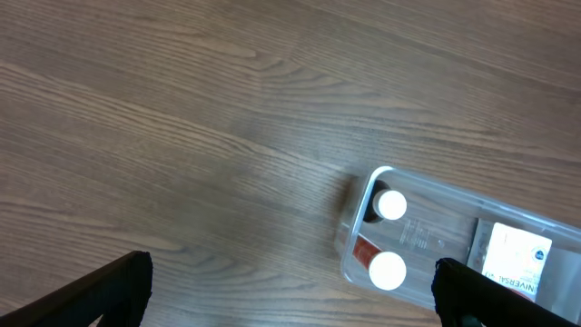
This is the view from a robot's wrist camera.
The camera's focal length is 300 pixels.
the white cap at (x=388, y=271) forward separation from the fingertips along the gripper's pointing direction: 0.126 metres
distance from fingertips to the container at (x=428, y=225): 0.380 metres
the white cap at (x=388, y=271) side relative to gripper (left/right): Right
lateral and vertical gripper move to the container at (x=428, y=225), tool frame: Right 0.195 metres, then down 0.190 metres
